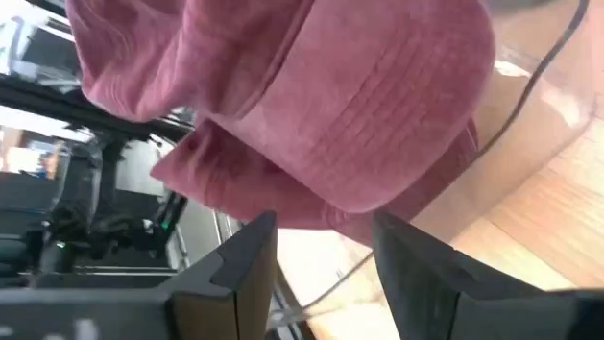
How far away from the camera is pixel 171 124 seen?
0.55m

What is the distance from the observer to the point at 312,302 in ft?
1.04

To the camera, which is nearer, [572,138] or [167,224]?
[572,138]

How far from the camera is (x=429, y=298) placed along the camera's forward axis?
0.241 ft

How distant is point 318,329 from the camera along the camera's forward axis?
0.999 ft

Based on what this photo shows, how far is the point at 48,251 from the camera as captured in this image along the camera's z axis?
501mm

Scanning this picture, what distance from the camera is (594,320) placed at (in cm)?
3.6

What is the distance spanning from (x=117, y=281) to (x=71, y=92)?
2.25 meters

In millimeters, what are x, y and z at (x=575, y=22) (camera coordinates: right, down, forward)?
(172, -93, 195)

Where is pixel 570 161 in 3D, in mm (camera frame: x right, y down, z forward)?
(158, -5, 182)

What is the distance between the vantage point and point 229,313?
0.05m

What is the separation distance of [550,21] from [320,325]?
307mm

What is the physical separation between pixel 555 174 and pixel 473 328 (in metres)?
0.18

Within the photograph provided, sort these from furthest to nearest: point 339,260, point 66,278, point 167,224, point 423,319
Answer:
1. point 167,224
2. point 66,278
3. point 339,260
4. point 423,319

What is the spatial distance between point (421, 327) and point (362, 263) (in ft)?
0.69

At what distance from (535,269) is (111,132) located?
1.852 ft

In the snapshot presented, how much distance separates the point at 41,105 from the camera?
0.43 m

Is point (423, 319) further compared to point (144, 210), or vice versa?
point (144, 210)

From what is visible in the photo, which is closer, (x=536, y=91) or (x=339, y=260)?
(x=536, y=91)

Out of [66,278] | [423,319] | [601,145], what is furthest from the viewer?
[66,278]

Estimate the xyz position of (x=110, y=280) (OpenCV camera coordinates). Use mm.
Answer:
(-1395, 810, 2229)

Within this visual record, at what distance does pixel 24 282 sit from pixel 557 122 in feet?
2.20

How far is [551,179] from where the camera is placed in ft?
0.61
